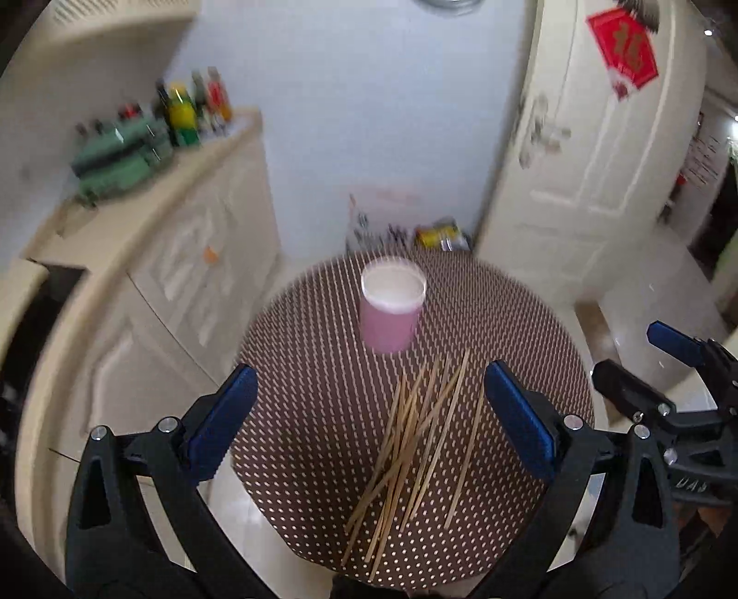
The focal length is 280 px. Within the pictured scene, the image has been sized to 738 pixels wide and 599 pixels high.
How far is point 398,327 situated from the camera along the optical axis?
349mm

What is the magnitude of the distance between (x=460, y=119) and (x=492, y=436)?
100.3 centimetres

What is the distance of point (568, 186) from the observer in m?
0.811

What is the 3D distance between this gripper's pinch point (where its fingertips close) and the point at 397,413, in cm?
23.7

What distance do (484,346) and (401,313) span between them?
168 mm

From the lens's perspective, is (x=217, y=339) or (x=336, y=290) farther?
(x=217, y=339)

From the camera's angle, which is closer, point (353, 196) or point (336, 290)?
point (336, 290)

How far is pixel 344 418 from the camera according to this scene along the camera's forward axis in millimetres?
325

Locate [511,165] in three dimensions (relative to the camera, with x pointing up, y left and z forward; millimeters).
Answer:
(382, -447, 770)

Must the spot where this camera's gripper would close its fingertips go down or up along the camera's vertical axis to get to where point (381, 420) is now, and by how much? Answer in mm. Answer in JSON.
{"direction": "down", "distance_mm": 133}

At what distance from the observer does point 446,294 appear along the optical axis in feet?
1.556

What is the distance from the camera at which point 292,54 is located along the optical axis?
728mm

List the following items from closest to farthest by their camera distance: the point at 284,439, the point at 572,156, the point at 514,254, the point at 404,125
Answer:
the point at 284,439 < the point at 572,156 < the point at 404,125 < the point at 514,254

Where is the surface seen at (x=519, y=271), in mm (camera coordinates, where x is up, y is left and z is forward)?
(59, -653, 1140)

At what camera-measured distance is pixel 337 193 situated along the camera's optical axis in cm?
116.5

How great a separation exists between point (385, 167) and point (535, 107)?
0.622m

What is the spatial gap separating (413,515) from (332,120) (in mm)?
1126

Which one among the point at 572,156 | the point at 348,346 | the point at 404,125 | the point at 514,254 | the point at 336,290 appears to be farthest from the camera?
the point at 514,254

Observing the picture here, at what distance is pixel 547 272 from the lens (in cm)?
114.5

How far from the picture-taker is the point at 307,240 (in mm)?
1368

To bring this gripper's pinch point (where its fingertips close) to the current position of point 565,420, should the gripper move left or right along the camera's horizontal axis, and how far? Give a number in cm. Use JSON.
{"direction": "right", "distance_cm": 5.8}

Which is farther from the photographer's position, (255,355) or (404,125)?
(404,125)

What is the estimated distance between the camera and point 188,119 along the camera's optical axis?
0.664 meters

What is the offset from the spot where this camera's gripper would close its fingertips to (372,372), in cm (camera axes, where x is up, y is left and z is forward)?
(-8.3, -0.2, 24.0)

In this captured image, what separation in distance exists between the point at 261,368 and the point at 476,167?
1054 millimetres

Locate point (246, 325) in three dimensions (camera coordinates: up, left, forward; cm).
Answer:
(-17.1, 51.8, 109.7)

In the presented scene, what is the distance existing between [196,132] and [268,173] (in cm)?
40.7
